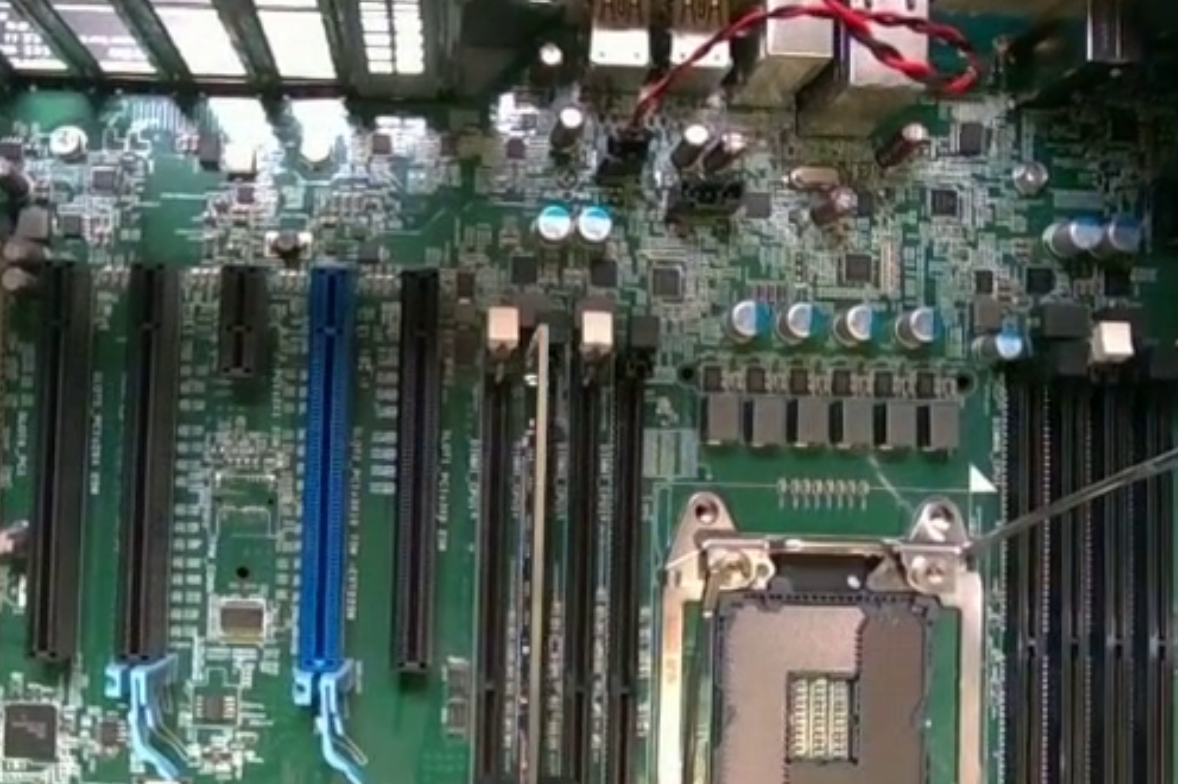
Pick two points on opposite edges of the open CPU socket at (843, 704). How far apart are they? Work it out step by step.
Actual span ≈ 7.7 cm
Edge pixels: (659, 699), (982, 709)
Span in pixels = √((982 − 659)² + (709 − 699)²) = 323 px
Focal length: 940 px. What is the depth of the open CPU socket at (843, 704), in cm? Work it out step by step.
Depth = focal length × actual span / span in pixels = 940 × 7.7 / 323 = 22.4 cm
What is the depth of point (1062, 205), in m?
0.224
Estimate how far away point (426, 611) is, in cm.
21.4
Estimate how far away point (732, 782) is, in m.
0.215
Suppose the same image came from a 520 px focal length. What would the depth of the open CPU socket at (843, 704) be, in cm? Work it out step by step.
Depth = focal length × actual span / span in pixels = 520 × 7.7 / 323 = 12.4 cm
